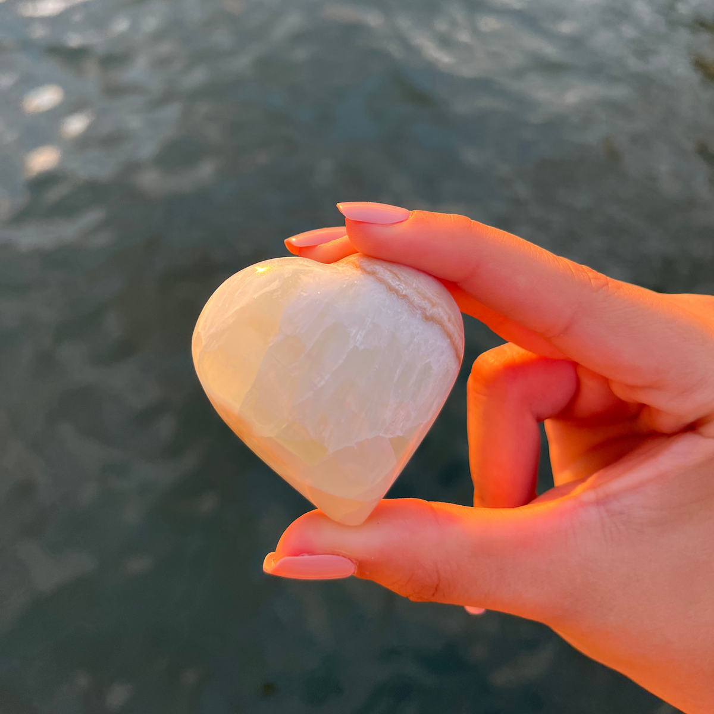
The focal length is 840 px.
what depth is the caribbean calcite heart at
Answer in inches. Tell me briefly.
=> Its depth is about 6.5 in.
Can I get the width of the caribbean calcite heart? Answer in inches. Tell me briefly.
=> 2.0 in
